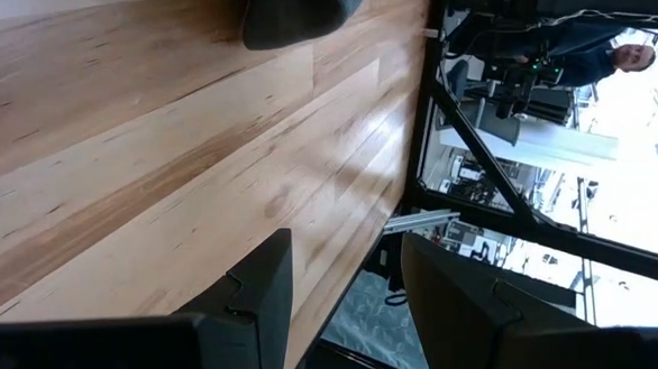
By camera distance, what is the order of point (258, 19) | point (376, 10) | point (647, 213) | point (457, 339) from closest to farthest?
point (457, 339)
point (258, 19)
point (376, 10)
point (647, 213)

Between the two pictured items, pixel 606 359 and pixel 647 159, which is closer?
pixel 606 359

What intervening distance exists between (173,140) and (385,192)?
449 mm

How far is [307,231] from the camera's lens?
352 mm

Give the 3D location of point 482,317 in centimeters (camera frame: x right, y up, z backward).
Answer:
(2.7, -2.4, -6.4)

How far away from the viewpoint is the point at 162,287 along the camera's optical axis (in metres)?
0.197

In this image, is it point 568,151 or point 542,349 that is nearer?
point 542,349

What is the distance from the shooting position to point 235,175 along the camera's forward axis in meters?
0.228

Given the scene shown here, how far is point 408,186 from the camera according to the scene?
0.715m

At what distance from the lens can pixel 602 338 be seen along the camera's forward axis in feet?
0.135

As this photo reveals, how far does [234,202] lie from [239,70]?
0.269ft

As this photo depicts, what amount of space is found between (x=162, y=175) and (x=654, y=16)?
0.573m

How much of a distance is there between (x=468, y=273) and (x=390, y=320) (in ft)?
8.343

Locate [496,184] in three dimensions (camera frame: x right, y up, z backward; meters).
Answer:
(0.294, 0.000, -0.635)

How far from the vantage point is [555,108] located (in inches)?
147.92

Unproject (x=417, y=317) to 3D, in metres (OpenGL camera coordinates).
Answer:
(0.023, -0.034, -0.092)

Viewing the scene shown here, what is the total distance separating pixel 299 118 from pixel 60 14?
173mm

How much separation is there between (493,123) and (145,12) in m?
3.615

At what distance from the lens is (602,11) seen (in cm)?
44.9

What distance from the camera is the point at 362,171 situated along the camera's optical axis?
451 mm

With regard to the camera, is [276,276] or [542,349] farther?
[276,276]

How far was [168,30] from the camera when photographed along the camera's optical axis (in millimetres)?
158

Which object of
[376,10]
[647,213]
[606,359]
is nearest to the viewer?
[606,359]
